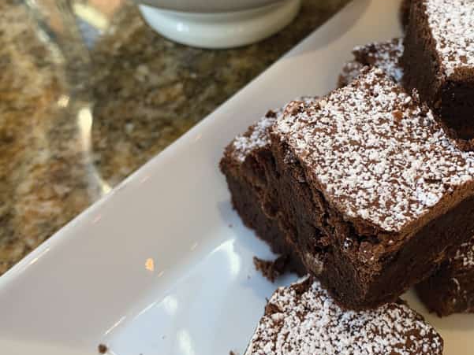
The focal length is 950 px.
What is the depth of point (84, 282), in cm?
25.9
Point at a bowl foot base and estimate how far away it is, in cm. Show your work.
Location: (222, 24)
Edges: (151, 27), (294, 16)
Apparent size = sqrt((294 - 151)^2 + (27 - 16)^2) = 143 px
True size ≈ 5.0 cm
Distance = focal length * true size / apparent size = 950 * 5.0 / 143 = 33.2 cm
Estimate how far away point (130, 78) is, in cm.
33.1
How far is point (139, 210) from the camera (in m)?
0.27
